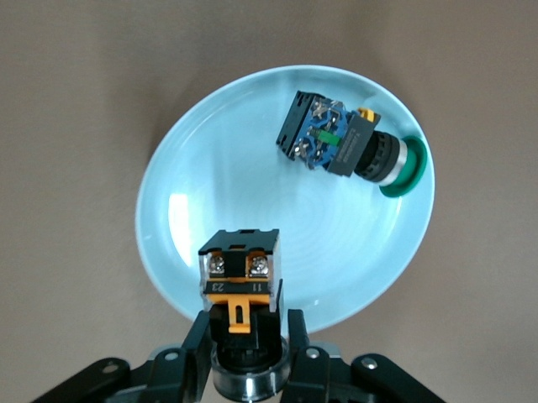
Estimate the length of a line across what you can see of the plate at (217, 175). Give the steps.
Physical size ≈ 17.8 cm
Opposite edges: (142, 181), (432, 210)
Size in the image = √((432 − 142)² + (210 − 181)²) = 291 px
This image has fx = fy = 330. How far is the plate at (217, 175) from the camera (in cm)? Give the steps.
Depth = focal length × physical size ÷ size in the image = 330 × 17.8 ÷ 291 = 20.2 cm
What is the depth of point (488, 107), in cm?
21.2
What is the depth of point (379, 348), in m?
0.31
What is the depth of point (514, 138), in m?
0.23
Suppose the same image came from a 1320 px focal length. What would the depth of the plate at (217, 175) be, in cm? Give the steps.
Depth = focal length × physical size ÷ size in the image = 1320 × 17.8 ÷ 291 = 80.7 cm
